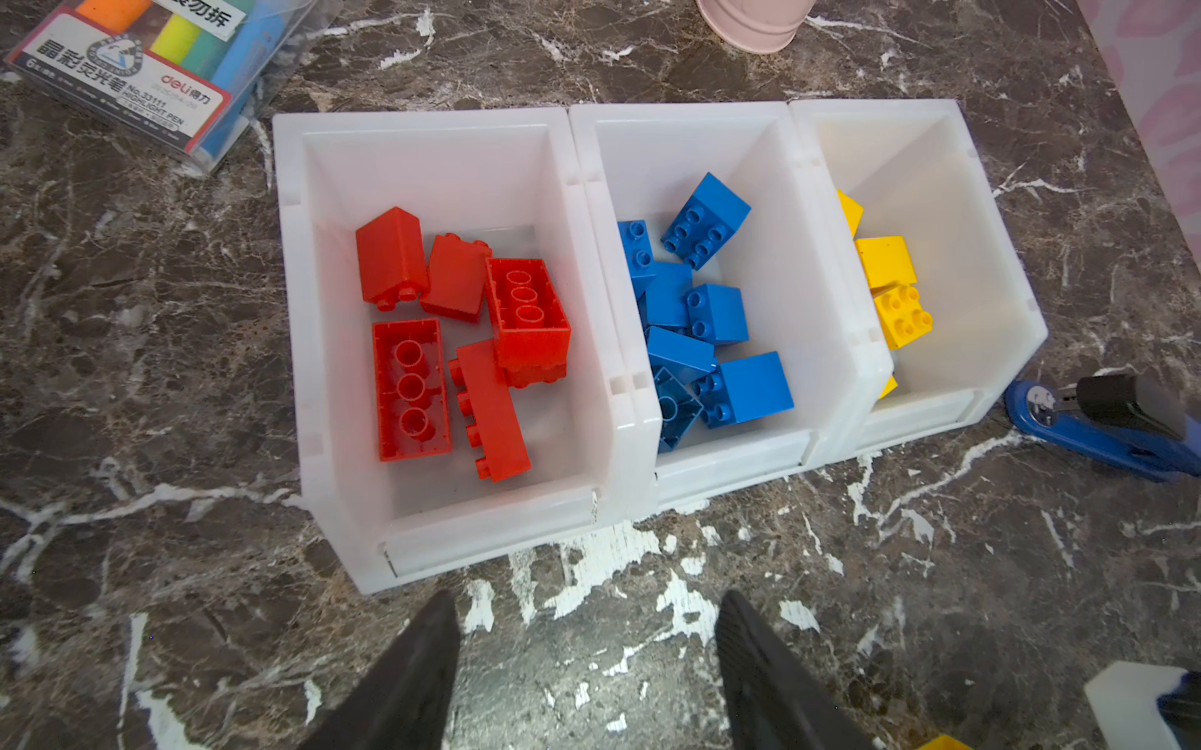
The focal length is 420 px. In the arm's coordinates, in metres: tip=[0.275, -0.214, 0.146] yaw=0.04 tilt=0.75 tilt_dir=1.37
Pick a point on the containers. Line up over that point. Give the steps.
Containers: at (495, 542)
Spot straight below the gripper: (530, 554)
Offset right in the picture ≈ -0.017 m
Offset up in the picture ≈ 0.006 m
Picture right, in the arm's axes = (cos(yaw), sin(yaw)) = (cos(0.04), sin(0.04)) = (0.999, 0.040)
Picture up, in the arm's axes = (-sin(yaw), cos(yaw)) = (-0.040, 0.999)
Move = offset right · picture right + offset up · picture up = -0.017 · (0.999, 0.040) + 0.006 · (-0.040, 0.999) = (-0.017, 0.005) m
Goal = tip + move = (0.275, -0.214) + (-0.017, 0.005) = (0.258, -0.209) m
Length of the move = √((-0.017)² + 0.005²) = 0.018 m
Lined up already (within 0.02 m)? 0.018 < 0.02, so yes
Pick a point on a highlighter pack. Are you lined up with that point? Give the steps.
Highlighter pack: at (130, 70)
Spot straight below the gripper: (530, 554)
Offset right in the picture ≈ -0.211 m
Offset up in the picture ≈ 0.226 m
Picture right, in the arm's axes = (cos(yaw), sin(yaw)) = (cos(0.04), sin(0.04)) = (0.999, 0.040)
Picture up, in the arm's axes = (-sin(yaw), cos(yaw)) = (-0.040, 0.999)
Move = offset right · picture right + offset up · picture up = -0.211 · (0.999, 0.040) + 0.226 · (-0.040, 0.999) = (-0.220, 0.217) m
Goal = tip + move = (0.275, -0.214) + (-0.220, 0.217) = (0.055, 0.003) m
Length of the move = √((-0.220)² + 0.217²) = 0.309 m
Lined up (within 0.02 m)? 0.309 ≥ 0.02, so no
